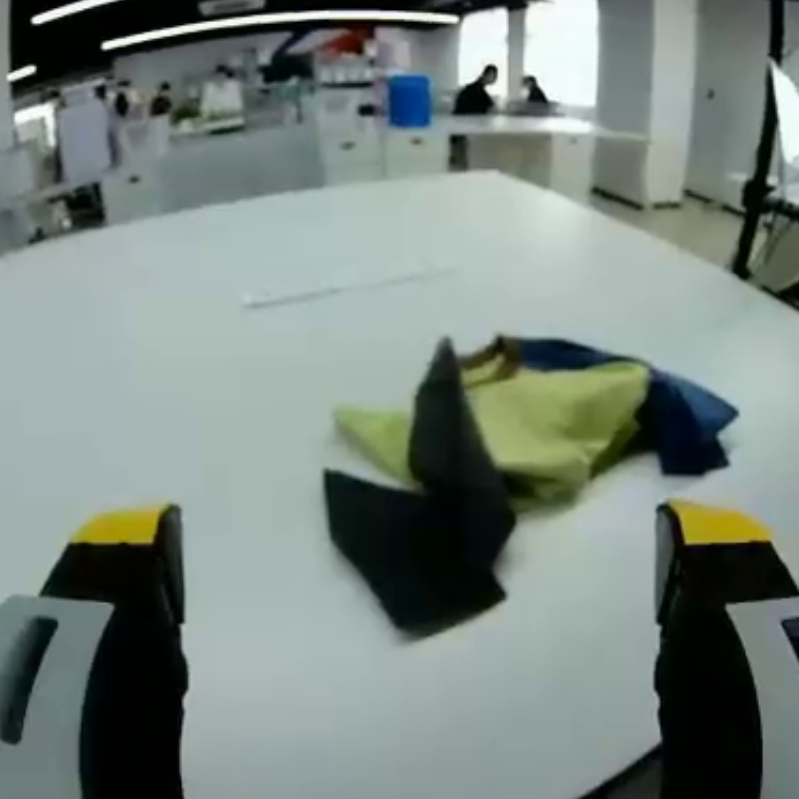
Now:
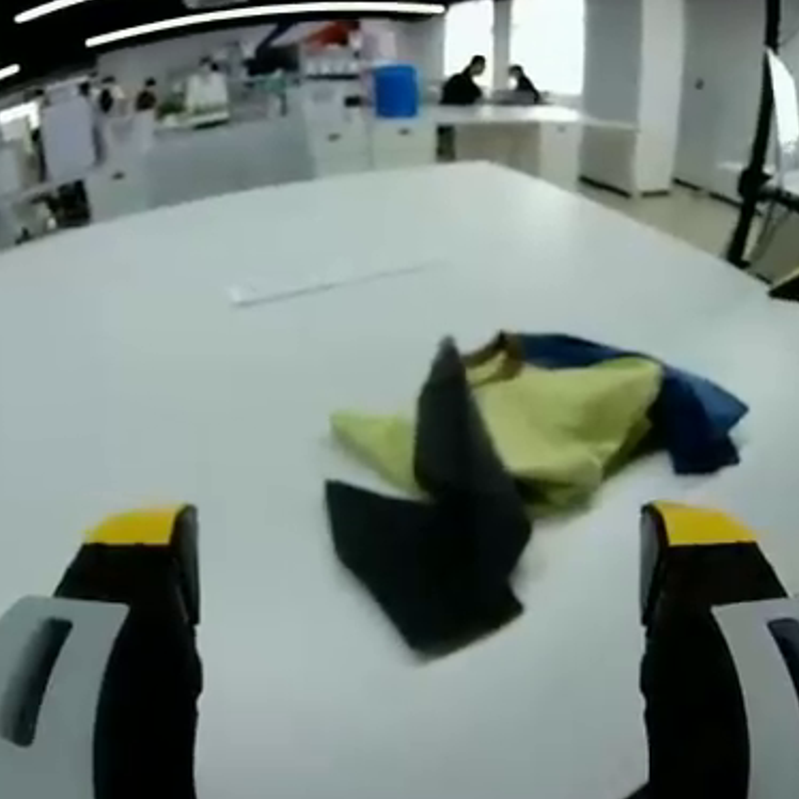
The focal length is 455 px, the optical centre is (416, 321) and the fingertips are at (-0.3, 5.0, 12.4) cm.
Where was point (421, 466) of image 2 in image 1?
[416, 460]
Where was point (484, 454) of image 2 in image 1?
[475, 450]
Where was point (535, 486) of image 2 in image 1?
[522, 480]
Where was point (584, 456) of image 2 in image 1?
[572, 453]
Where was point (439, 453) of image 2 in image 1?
[432, 448]
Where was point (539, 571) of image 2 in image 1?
[522, 561]
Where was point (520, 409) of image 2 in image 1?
[513, 408]
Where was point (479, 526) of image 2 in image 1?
[468, 518]
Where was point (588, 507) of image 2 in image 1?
[574, 503]
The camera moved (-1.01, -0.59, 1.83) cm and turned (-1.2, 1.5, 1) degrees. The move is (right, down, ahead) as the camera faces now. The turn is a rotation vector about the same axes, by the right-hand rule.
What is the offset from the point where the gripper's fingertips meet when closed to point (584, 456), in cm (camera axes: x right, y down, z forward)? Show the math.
Match in image 1: (572, 453)
Lens distortion: large, but it has little effect on this depth
Without the rotation = (572, 453) rotated by (1.2, -1.5, -1) degrees = (560, 439)
Disparity in x = 560 − 584 = -24 px
Pixels from centre = 560 − 416 = 144 px
Depth = (focal length × move right − pixels from centre × move ahead) ÷ disparity = (455 × (-1.01) − 144 × 1.83) ÷ (-24) = (-459.55 − 263.52) ÷ (-24) = -723.07 ÷ (-24) = 30.1 cm
Right of the camera ≈ 12.1 cm
Down from the camera ≈ 9.7 cm
Offset = (right, down, depth) − fingertips = (12.1, 9.7, 30.1) − (-0.3, 5.0, 12.4) = (12.4, 4.7, 17.7) cm
If I closed now, would that point be between the fingertips? no
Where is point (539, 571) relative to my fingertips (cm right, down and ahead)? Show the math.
Match in image 1: (522, 561)
Lens distortion: too large to triangulate
Estimated depth ≈ 24.4 cm
Right of the camera ≈ 7.6 cm
Down from the camera ≈ 15.5 cm
Offset = (right, down, depth) − fingertips = (7.6, 15.5, 24.4) − (-0.3, 5.0, 12.4) = (7.9, 10.5, 12.0) cm
If I closed now, would that point be between the fingertips? no
